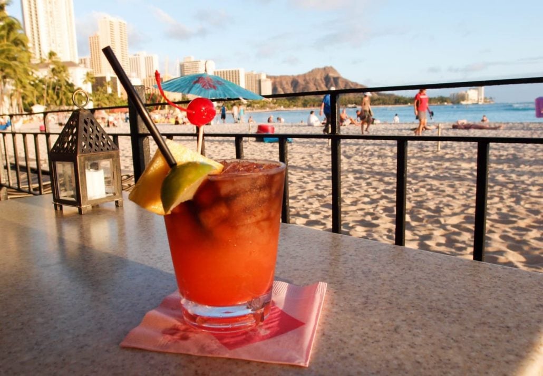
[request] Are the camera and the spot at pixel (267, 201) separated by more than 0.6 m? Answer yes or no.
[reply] no
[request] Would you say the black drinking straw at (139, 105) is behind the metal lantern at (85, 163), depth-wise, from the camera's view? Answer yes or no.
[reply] no
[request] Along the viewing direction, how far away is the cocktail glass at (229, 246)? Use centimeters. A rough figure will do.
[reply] 41 cm
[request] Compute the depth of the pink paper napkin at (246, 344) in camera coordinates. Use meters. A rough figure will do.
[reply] 0.39 m
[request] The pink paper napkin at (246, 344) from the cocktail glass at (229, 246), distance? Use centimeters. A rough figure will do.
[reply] 6 cm
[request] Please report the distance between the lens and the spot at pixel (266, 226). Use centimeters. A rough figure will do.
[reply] 42 cm
